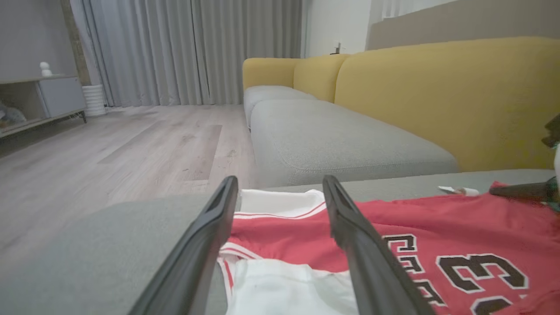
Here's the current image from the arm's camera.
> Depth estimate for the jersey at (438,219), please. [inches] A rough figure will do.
9
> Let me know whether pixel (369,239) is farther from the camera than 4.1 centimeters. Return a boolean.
true
